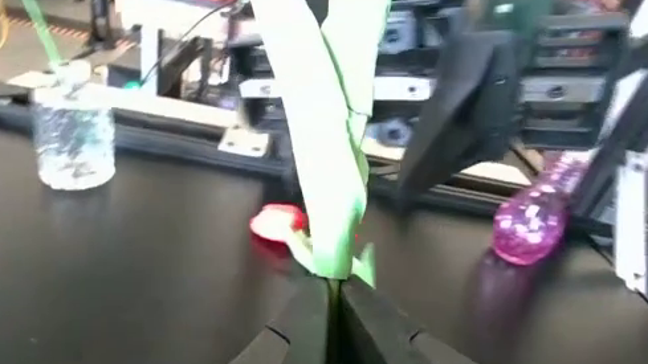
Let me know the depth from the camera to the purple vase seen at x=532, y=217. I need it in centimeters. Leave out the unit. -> 41.3
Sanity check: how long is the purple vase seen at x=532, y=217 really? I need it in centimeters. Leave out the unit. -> 10.6
